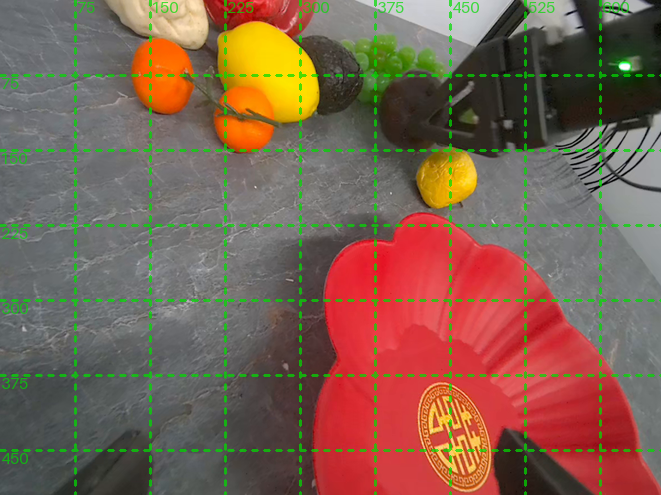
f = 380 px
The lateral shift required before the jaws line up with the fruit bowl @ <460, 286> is 10.5 cm to the right.
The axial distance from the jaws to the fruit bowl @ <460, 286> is 17.4 cm.
